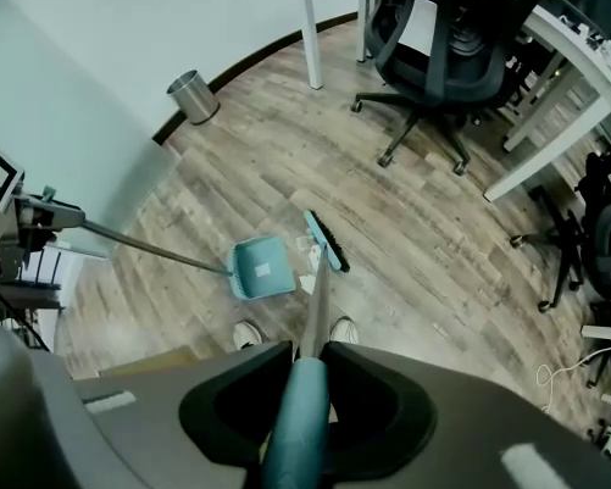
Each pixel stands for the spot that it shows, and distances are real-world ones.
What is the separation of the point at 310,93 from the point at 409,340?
54.75 inches

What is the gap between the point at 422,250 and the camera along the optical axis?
0.663 meters

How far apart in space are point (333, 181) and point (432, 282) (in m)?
0.595

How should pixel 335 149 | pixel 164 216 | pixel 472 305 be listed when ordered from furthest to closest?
pixel 164 216
pixel 335 149
pixel 472 305

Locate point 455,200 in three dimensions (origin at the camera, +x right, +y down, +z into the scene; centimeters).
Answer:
(67.9, -20.7, 68.2)

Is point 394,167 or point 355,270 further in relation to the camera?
point 394,167

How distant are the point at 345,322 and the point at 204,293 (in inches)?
24.78

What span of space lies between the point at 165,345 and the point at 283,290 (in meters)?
0.732

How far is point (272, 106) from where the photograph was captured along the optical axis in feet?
3.144

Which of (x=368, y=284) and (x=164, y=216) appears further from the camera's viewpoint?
(x=164, y=216)

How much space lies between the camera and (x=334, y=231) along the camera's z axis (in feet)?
2.412

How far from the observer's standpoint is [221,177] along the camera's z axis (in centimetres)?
88.9

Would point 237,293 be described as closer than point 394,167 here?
Yes

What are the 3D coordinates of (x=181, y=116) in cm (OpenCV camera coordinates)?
(-90.6, -93.6, 104.6)

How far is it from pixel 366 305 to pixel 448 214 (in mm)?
540

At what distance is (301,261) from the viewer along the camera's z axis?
0.729 meters

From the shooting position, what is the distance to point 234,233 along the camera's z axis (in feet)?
2.636

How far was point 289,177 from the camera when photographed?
32.39 inches

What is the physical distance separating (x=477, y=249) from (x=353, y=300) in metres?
0.606

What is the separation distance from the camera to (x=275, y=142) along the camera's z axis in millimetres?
886

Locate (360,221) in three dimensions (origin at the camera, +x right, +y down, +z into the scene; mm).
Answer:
(224, -96, 729)

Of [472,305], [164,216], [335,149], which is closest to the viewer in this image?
[472,305]

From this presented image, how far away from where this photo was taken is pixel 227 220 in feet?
2.708
